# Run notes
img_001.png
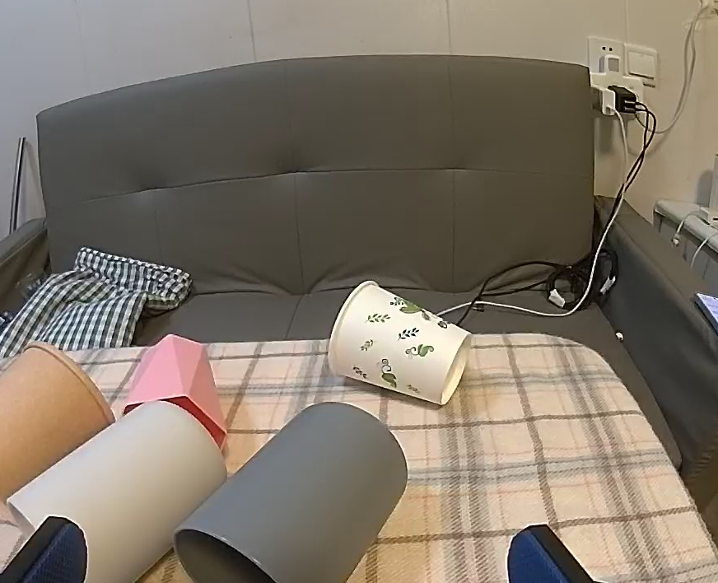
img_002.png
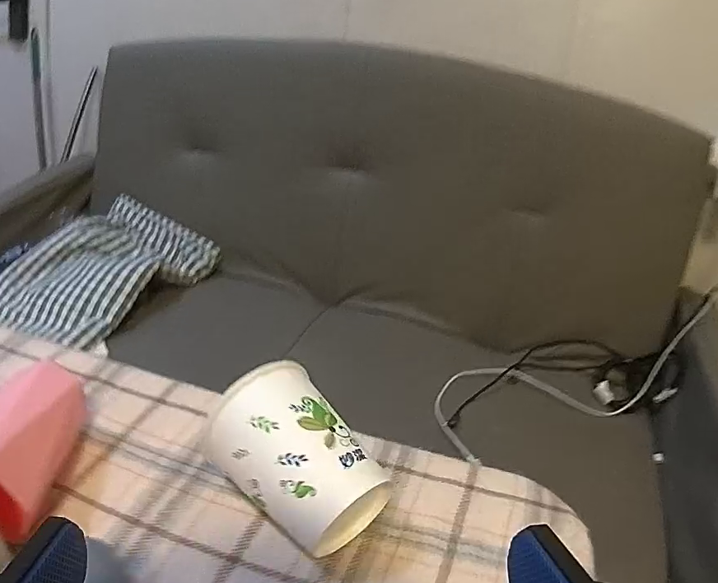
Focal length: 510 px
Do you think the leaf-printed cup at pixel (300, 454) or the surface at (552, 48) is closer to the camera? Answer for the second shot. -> The leaf-printed cup at pixel (300, 454)
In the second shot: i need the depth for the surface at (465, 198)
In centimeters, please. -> 77.9 centimetres
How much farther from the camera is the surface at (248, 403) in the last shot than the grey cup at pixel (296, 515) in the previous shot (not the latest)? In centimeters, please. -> 5.4 centimetres
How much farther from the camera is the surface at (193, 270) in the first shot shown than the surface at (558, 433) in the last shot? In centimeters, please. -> 34.1 centimetres
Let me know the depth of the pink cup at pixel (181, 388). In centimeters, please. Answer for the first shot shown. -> 26.4 centimetres
